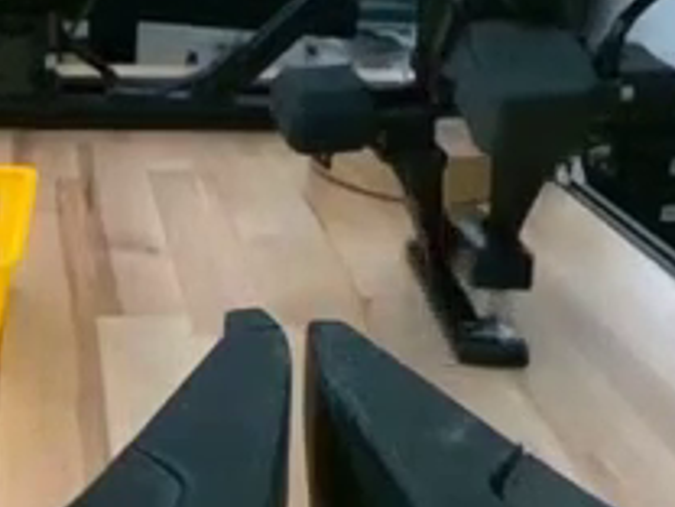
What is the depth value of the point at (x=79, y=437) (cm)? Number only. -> 41.7
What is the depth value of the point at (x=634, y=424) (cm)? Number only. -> 48.0
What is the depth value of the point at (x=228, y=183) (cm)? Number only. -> 64.9
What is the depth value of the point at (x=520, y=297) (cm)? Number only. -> 57.3
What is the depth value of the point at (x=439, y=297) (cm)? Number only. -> 53.7
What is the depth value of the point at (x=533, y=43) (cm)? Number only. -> 43.8
